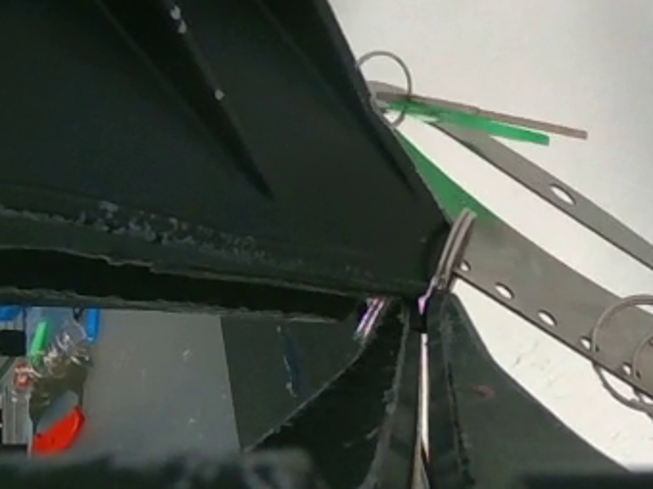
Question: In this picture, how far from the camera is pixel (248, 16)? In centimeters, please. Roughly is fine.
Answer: 13

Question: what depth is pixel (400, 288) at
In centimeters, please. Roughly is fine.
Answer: 14

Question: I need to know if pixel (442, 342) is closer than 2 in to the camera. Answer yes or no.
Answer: no

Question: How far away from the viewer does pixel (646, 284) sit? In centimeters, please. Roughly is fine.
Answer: 30

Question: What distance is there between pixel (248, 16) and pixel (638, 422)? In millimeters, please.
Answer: 234

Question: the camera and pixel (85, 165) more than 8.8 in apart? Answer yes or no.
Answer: no

